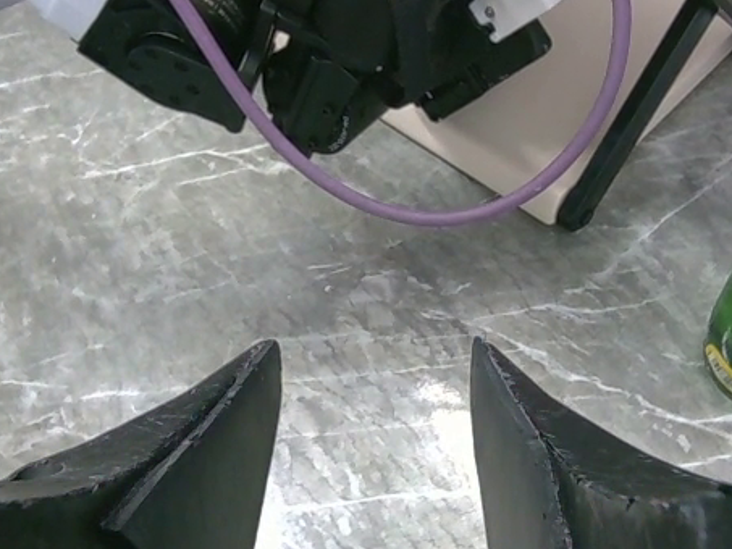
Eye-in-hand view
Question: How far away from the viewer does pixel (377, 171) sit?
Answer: 471 millimeters

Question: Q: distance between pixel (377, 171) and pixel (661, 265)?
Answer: 207 millimeters

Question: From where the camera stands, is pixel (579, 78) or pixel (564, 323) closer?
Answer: Pixel (564, 323)

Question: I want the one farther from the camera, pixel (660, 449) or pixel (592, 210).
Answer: Pixel (592, 210)

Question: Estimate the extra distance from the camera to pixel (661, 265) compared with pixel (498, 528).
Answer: 286 millimeters

